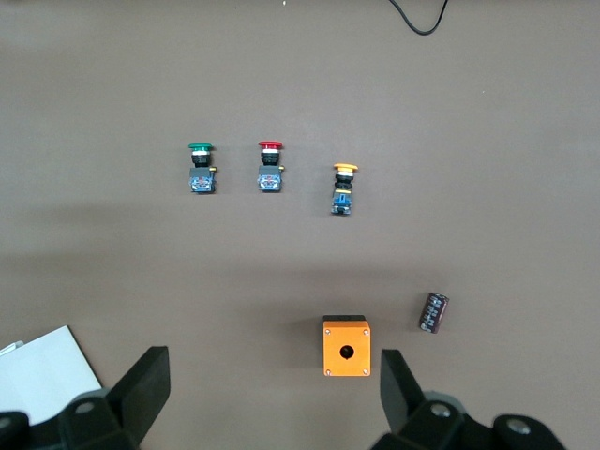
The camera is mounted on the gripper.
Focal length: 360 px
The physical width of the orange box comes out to 71 mm.
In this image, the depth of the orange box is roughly 562 mm.
